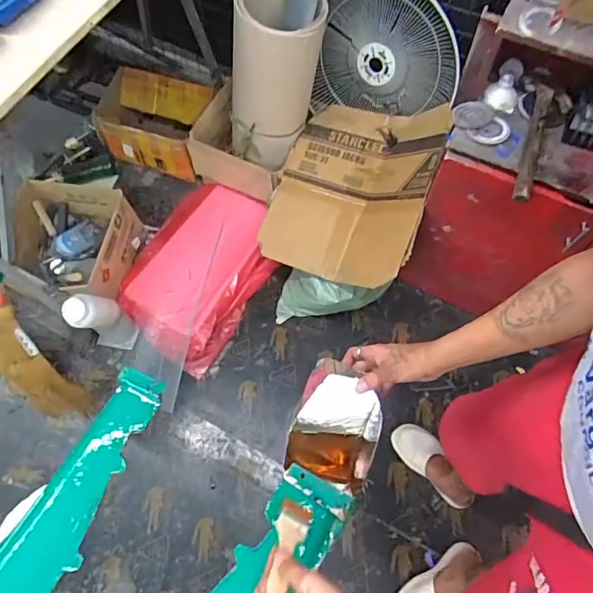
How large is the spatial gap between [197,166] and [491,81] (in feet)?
3.075

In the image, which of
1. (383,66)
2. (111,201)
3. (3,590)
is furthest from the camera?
(111,201)

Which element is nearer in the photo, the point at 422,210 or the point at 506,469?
the point at 506,469

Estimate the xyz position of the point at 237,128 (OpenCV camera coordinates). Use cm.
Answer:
(-18.2, -51.5, 145.8)

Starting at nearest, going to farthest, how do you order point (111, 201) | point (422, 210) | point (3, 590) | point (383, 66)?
1. point (3, 590)
2. point (422, 210)
3. point (383, 66)
4. point (111, 201)

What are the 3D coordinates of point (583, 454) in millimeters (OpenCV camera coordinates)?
(250, 138, 415)

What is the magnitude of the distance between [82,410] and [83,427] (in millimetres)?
51

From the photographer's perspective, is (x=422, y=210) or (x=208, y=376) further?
(x=208, y=376)

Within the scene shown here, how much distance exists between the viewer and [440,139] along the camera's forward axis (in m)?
1.287

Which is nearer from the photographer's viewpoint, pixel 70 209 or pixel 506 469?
pixel 506 469

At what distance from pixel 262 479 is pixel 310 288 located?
0.585 m

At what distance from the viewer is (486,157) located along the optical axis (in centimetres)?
105.8

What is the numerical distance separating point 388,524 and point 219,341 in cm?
74.1

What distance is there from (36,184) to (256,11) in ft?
2.971

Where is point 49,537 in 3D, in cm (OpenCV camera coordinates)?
(-35.0, 34.1, 67.3)

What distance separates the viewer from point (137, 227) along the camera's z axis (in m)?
1.710

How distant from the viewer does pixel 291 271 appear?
5.198 ft

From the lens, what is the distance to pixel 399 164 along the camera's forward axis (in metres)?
1.360

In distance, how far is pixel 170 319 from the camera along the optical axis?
1529 mm

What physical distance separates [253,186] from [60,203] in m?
0.666

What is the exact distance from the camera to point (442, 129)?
1.294m

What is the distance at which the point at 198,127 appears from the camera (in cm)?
161.6

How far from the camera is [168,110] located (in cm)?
182.6
